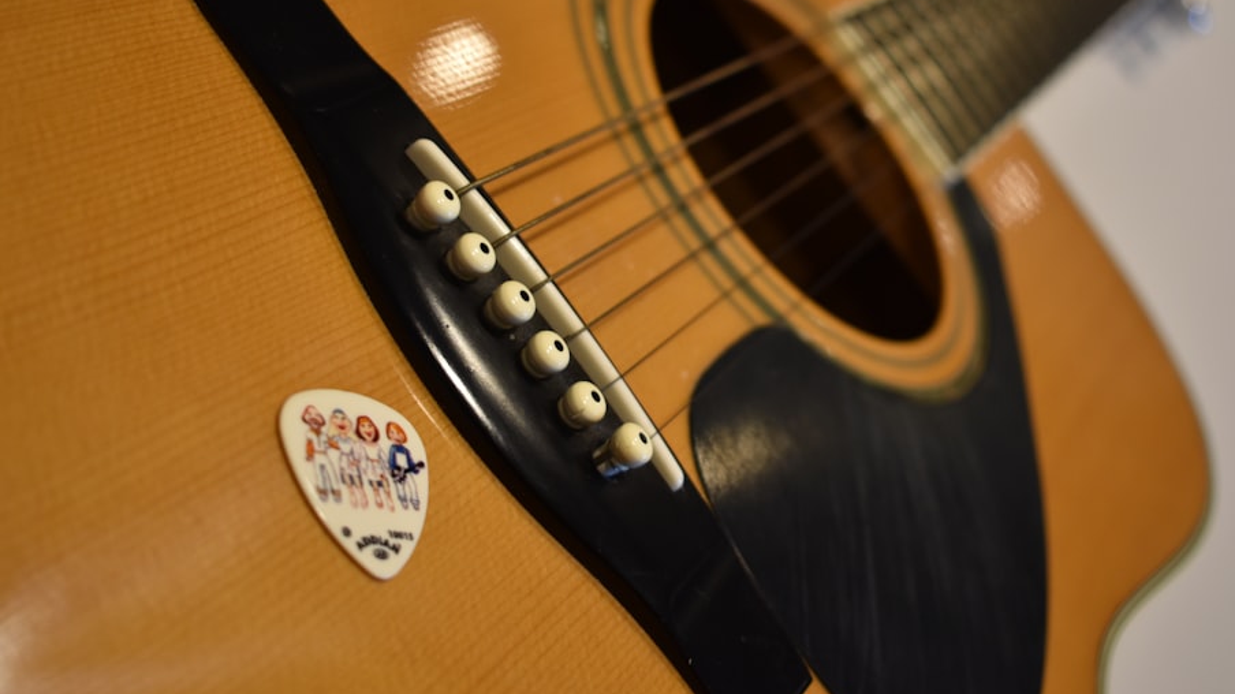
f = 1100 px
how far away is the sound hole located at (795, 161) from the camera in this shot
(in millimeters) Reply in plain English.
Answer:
The camera is separated from the sound hole located at (795, 161) by 260 millimeters.
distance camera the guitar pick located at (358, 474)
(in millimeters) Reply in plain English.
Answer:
The depth of the guitar pick located at (358, 474) is 134 millimeters.
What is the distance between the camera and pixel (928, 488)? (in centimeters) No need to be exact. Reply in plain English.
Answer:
The distance from the camera to pixel (928, 488) is 20 centimeters.
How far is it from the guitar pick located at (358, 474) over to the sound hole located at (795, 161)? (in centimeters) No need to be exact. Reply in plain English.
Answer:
The distance of the guitar pick located at (358, 474) from the sound hole located at (795, 161) is about 15 centimeters.
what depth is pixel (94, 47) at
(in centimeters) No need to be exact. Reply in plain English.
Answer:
The z-distance from the camera to pixel (94, 47) is 14 centimeters.
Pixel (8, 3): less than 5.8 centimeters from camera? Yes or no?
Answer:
no
